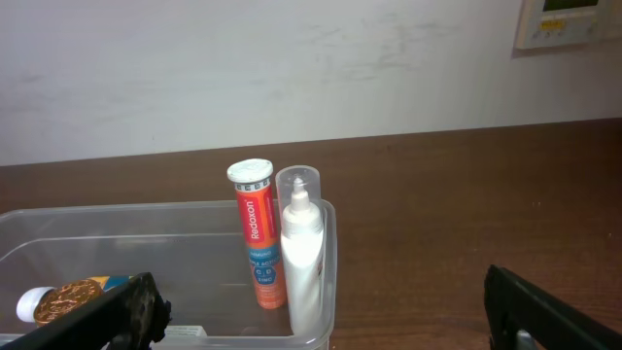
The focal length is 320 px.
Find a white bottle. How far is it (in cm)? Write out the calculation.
Pixel: (303, 225)
Endpoints: (283, 256), (323, 256)
Span in the image = 323 - 283 = 40 px
Actual span: about 2.7 cm
Depth = focal length * actual span / span in the image = 320 * 2.7 / 40 = 21.6 cm
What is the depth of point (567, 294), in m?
0.28
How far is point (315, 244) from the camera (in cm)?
21.7
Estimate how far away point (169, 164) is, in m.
0.60
